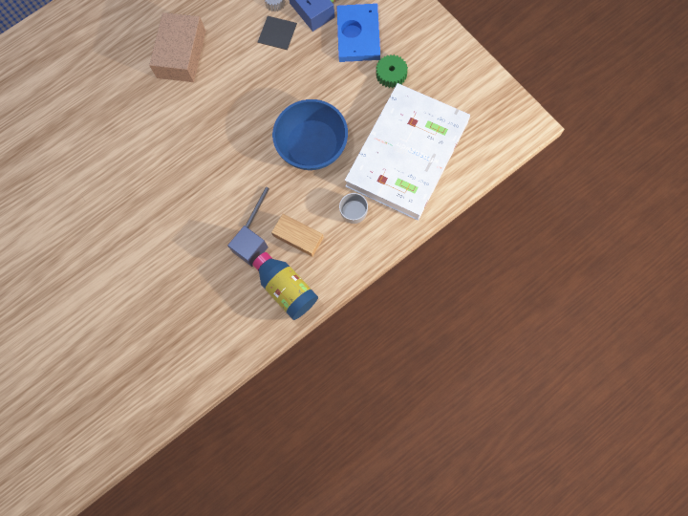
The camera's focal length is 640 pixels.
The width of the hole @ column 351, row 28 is 1.4 in.
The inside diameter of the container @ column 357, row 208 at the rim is 1.7 in.
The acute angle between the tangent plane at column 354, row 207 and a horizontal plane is 0°.
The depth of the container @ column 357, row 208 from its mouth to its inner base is 1.0 in.
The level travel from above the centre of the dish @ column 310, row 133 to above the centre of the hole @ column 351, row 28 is 8.6 in.
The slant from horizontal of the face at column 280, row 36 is 0°.
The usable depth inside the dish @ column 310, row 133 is 1.4 in.
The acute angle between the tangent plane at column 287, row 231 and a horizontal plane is 0°.
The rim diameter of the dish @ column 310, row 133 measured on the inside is 4.5 in.
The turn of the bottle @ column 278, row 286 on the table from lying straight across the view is 47°.
